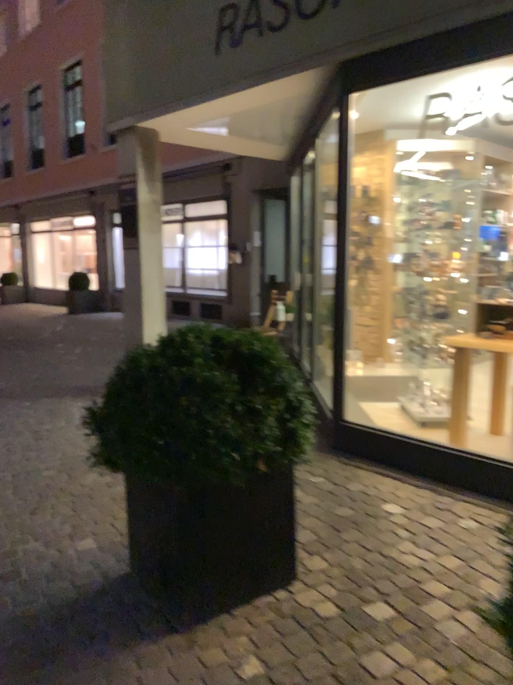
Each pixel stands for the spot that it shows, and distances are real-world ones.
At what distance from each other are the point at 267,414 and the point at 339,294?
1.79m

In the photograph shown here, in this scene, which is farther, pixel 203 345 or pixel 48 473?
pixel 48 473

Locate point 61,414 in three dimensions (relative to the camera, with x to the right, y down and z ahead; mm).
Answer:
(-1622, 666, 4805)

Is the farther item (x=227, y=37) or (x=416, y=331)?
(x=416, y=331)

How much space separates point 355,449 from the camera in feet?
12.1

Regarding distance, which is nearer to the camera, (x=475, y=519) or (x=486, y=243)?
(x=475, y=519)

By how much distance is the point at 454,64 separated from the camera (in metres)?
2.96

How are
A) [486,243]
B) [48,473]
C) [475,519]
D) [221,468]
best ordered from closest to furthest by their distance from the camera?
1. [221,468]
2. [475,519]
3. [48,473]
4. [486,243]

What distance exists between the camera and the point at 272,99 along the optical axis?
4121 mm

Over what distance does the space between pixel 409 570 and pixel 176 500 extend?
3.37ft

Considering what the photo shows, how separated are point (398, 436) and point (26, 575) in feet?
6.85

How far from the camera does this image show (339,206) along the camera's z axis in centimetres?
357

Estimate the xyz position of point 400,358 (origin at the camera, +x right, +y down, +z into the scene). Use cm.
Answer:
(113, 18, 448)

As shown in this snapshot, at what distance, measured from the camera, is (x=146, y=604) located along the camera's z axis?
2107 mm

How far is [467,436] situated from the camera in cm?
370

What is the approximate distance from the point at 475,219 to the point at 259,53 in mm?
1846

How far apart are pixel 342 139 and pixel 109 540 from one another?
2.58 meters

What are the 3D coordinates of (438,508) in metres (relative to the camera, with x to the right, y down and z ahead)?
(0.91, 0.86, 2.85)

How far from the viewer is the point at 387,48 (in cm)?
319

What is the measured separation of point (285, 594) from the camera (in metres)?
2.16

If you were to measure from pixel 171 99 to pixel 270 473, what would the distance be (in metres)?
3.51

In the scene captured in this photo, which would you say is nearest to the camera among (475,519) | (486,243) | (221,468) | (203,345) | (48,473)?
(221,468)

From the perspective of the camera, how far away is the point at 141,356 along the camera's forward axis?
2.05 m
